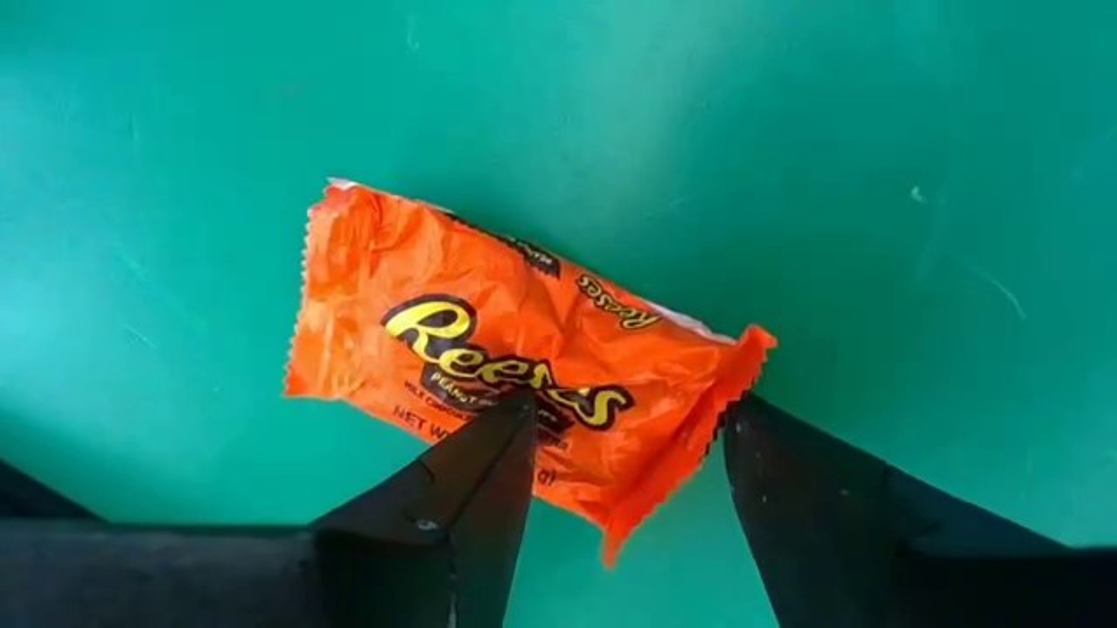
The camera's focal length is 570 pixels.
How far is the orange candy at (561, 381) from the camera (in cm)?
10.1
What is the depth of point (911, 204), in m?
0.09
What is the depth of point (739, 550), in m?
0.12
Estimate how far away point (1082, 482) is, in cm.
9.2
